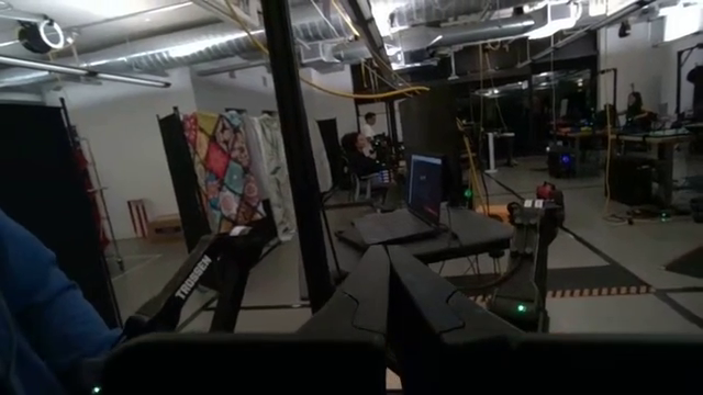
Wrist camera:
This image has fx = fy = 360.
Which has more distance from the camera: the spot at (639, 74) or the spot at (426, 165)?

The spot at (639, 74)

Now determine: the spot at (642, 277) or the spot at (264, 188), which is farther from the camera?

The spot at (264, 188)

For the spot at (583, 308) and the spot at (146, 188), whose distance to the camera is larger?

The spot at (146, 188)

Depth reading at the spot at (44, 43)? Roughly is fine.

4.0 meters

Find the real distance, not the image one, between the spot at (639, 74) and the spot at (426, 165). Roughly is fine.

5.3 meters

